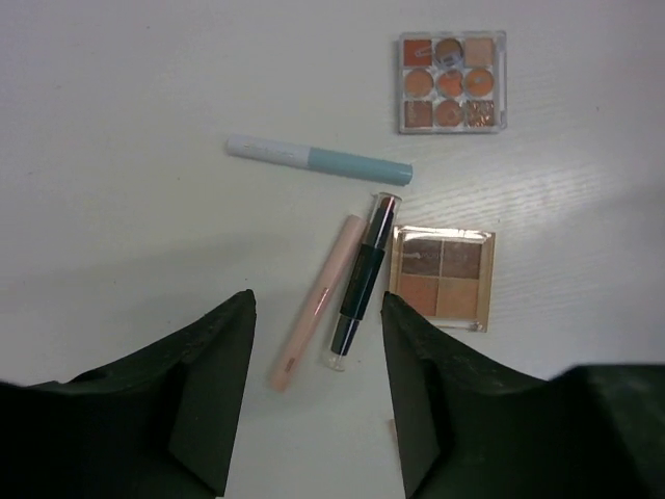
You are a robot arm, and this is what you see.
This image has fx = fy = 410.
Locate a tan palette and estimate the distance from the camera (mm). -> [443, 276], 274 mm
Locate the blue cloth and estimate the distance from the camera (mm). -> I can't answer that: there isn't a blue cloth in the photo.
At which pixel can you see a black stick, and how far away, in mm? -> [362, 281], 268 mm
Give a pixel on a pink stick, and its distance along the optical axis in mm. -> [317, 301], 276 mm
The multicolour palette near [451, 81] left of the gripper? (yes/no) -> No
